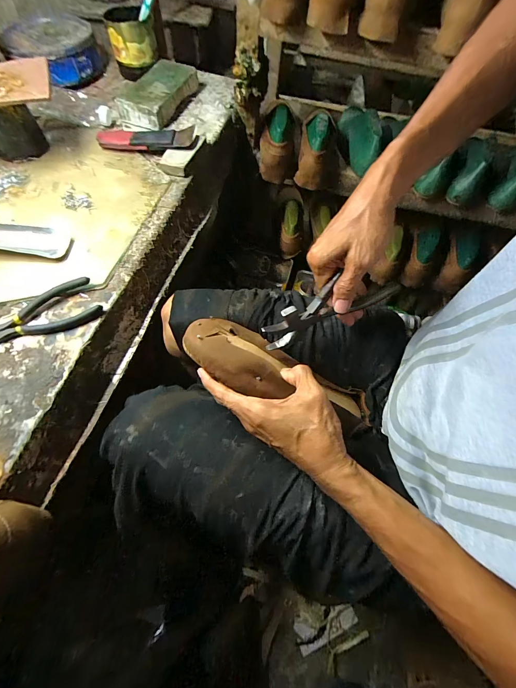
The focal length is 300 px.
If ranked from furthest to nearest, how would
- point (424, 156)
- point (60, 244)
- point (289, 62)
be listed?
point (289, 62) → point (60, 244) → point (424, 156)

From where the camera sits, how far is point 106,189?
49.9 centimetres

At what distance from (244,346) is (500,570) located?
0.985ft

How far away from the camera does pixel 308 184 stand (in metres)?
0.689

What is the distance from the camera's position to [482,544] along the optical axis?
246 mm

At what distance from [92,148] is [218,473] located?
61.4 cm

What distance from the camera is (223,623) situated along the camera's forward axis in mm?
672

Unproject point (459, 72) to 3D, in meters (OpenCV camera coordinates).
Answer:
(0.187, -0.252, 0.271)

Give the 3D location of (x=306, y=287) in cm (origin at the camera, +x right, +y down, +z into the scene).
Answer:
(13.7, -16.2, 84.1)

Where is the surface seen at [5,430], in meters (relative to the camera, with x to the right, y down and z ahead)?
(-0.277, 0.094, 0.325)

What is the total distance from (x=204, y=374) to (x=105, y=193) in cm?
37.8

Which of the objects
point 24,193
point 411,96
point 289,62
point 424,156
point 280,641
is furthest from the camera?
point 411,96

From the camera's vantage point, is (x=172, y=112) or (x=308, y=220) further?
(x=308, y=220)

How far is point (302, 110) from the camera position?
31.43 inches

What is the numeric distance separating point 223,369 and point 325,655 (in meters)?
0.759

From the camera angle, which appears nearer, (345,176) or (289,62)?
(345,176)

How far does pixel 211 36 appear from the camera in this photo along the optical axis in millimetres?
815

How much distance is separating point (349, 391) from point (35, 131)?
70.0 cm

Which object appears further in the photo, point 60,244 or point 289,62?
point 289,62

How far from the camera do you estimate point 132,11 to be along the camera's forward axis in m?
0.598

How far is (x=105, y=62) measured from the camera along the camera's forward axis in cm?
70.9

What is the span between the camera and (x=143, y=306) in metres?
0.465

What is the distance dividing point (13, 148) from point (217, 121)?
37.6 centimetres
